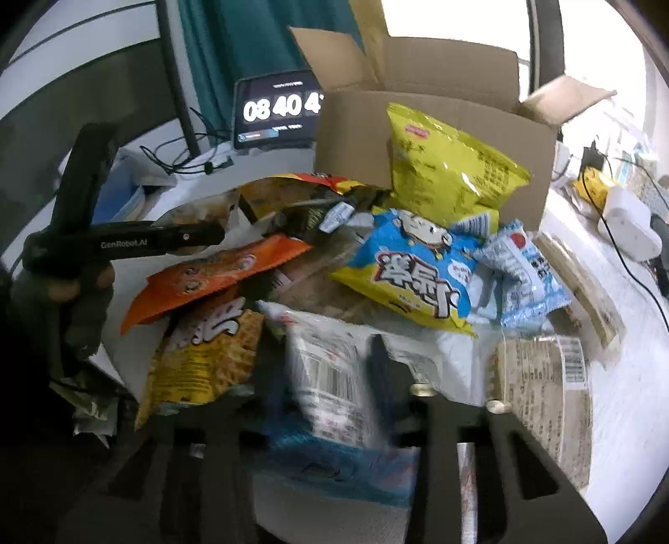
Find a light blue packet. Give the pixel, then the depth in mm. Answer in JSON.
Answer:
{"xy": [523, 268], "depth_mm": 140}

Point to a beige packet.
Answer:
[552,385]

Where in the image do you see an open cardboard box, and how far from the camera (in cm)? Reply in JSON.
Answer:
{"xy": [481, 119], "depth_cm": 18.4}

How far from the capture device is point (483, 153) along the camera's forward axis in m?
0.161

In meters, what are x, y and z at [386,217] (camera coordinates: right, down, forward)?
(0.045, -0.046, 0.203)

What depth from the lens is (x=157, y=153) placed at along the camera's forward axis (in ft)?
1.506

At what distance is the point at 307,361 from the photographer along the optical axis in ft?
0.289

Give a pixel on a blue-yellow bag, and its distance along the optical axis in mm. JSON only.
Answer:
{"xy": [418, 272], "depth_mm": 165}

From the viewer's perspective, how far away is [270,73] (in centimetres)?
41.9

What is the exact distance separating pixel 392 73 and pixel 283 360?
0.518m

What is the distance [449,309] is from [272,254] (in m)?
0.126

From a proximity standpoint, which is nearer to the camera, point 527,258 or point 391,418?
point 391,418

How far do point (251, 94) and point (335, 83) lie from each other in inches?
10.77

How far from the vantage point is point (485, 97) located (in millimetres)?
314

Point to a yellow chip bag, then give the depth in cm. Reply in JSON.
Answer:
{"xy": [448, 168], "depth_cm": 16.7}

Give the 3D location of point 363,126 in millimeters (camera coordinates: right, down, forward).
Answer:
(34, -159, 242)

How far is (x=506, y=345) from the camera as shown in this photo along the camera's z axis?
0.128 metres

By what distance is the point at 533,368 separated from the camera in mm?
111

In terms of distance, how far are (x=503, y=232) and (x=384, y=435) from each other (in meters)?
0.166

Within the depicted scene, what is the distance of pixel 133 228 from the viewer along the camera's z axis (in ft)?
0.417

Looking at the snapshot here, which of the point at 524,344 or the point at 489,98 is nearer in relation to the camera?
the point at 524,344

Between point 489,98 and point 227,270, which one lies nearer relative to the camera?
point 227,270
